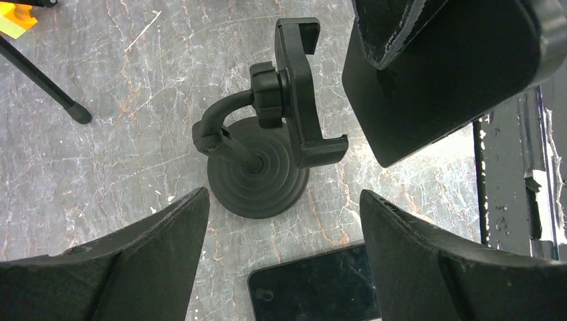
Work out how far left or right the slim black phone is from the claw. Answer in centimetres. The lateral move that lines the hand up with the slim black phone is 3.2 centimetres right.
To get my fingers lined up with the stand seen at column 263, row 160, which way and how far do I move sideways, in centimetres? Measured sideways from the fingers, the position of the stand seen at column 263, row 160 is 2.4 centimetres left.
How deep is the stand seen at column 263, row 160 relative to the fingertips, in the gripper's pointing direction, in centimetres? Along where the gripper points, the separation between its tips and the stand seen at column 263, row 160 is 12.0 centimetres.
